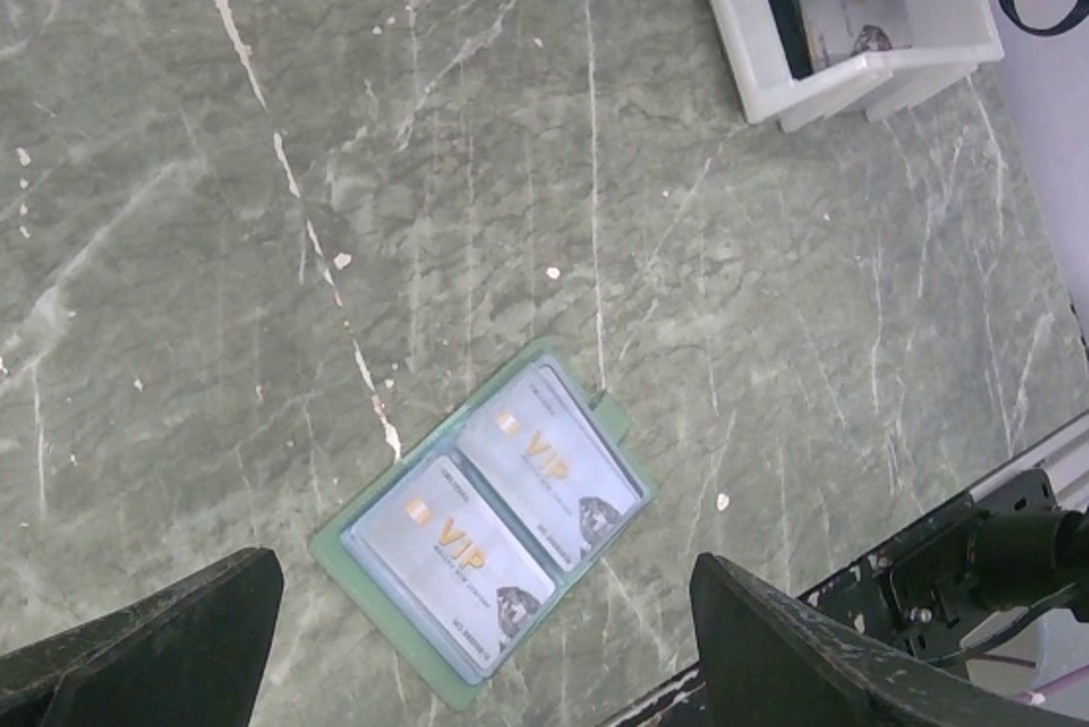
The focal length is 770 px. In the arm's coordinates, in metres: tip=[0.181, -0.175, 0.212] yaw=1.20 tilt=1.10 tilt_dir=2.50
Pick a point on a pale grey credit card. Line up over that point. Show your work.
Pale grey credit card: at (530, 440)
Spot straight below the gripper: (297, 586)
Error right in the picture: about 0.104 m
Error up in the picture: about 0.070 m
Picture right, in the arm's axes = (cos(yaw), sin(yaw)) = (cos(1.20), sin(1.20)) = (0.362, 0.932)
Picture up, in the arm's axes = (-sin(yaw), cos(yaw)) = (-0.932, 0.362)
Move = error right * picture right + error up * picture up = 0.104 * (0.362, 0.932) + 0.070 * (-0.932, 0.362) = (-0.028, 0.122) m
New position = tip + move = (0.181, -0.175) + (-0.028, 0.122) = (0.153, -0.053) m
Length of the move = sqrt((-0.028)^2 + 0.122^2) = 0.125 m
Already lined up (within 0.02 m)? 0.125 >= 0.02, so no
